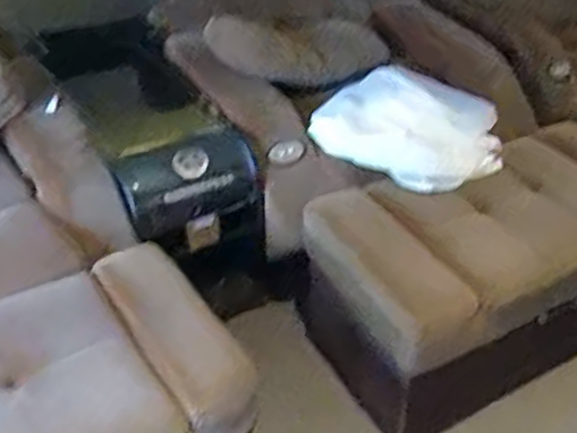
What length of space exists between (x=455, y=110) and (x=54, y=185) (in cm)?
100.7

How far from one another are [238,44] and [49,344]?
0.956m

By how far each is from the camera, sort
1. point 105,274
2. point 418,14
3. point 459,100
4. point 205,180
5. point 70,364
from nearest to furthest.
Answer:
point 70,364 < point 105,274 < point 205,180 < point 459,100 < point 418,14

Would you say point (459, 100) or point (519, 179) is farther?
point (459, 100)

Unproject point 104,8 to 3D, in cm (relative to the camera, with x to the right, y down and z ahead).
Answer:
(-59.4, -69.0, 229.3)

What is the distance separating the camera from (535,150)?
5.629 ft

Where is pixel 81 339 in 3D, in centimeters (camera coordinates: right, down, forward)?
(-36.3, 21.5, 128.9)

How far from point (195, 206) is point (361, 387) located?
1.966ft

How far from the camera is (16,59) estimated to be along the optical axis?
173.4cm

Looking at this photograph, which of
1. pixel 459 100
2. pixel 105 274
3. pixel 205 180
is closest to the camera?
pixel 105 274

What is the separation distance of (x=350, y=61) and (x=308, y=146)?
1.155ft

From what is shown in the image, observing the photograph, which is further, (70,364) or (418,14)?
(418,14)

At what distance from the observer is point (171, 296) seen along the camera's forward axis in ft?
4.479

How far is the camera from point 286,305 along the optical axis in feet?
6.203

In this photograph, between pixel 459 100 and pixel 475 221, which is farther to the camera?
pixel 459 100

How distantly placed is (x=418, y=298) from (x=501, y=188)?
0.421 metres

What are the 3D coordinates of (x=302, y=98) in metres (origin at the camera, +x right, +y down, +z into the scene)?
(0.042, -0.328, 1.864)

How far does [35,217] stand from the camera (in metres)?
1.557

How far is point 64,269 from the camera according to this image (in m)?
1.498

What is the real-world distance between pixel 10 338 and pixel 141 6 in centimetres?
130.8

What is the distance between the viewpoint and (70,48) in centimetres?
232.1

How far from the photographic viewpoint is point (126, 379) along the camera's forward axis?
1.215m

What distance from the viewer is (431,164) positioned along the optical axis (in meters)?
1.632
